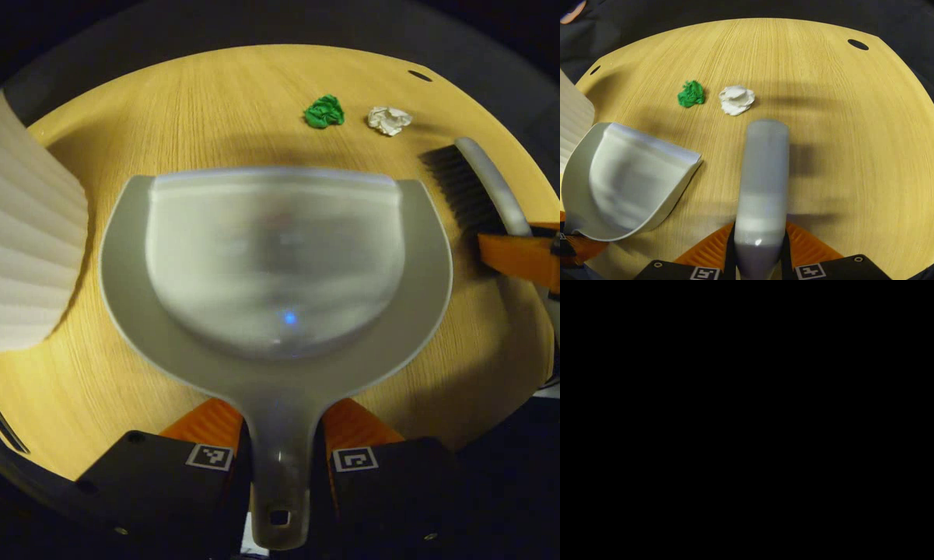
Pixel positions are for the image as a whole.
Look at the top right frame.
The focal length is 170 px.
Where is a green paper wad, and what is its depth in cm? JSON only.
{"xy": [691, 93], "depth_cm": 21.6}
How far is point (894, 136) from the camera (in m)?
0.188
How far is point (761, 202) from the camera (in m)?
0.117
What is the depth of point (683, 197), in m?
0.178
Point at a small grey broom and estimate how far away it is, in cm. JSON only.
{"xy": [763, 178], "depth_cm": 12.4}
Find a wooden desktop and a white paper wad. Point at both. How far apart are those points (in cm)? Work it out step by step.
Wooden desktop: pixel (862, 141), depth ≈ 19.5 cm
White paper wad: pixel (736, 99), depth ≈ 19.5 cm
Difference across the image ≈ 17.6 cm
Depth difference = 19.5 − 19.5 = 0.0 cm
Straight-line distance = √(difference across the image² + depth difference²) = √(17.6² + 0.0²) = 17.6 cm
